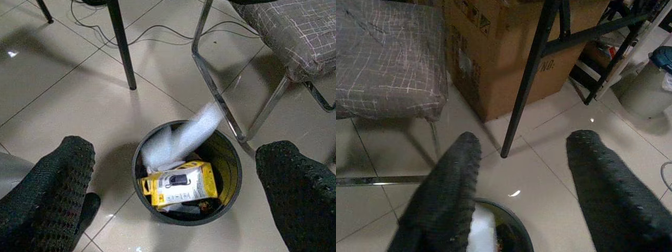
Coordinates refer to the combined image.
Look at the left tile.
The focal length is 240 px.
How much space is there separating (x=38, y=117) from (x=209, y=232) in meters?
0.709

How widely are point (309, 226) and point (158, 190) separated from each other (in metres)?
0.538

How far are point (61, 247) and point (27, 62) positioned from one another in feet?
3.628

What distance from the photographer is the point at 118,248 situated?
2.228 ft

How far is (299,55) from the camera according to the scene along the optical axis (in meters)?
0.483

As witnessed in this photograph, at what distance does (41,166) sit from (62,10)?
126.2 centimetres

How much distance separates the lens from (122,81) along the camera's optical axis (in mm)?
935

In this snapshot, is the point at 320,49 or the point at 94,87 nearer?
the point at 320,49

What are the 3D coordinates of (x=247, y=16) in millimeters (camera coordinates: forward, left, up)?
(593, -194, 265)

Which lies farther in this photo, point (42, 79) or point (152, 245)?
point (42, 79)

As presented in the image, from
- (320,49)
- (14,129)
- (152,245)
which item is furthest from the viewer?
(14,129)

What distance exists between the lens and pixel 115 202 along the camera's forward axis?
73.5cm

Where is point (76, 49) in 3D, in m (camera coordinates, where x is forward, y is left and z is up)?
(1.008, 0.383, 0.322)

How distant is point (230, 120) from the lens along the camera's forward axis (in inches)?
33.27

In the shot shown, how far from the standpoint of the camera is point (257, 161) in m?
0.103

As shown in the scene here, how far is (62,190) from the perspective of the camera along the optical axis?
0.239ft

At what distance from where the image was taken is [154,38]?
1030 mm

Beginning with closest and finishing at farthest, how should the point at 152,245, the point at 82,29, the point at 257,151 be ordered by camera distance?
the point at 257,151, the point at 152,245, the point at 82,29

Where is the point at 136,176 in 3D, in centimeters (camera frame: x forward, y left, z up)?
(53.6, 7.0, -11.2)

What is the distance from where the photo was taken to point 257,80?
0.931m

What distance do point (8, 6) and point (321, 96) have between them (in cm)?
142.1

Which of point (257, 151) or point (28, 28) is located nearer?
point (257, 151)

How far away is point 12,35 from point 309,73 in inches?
45.76
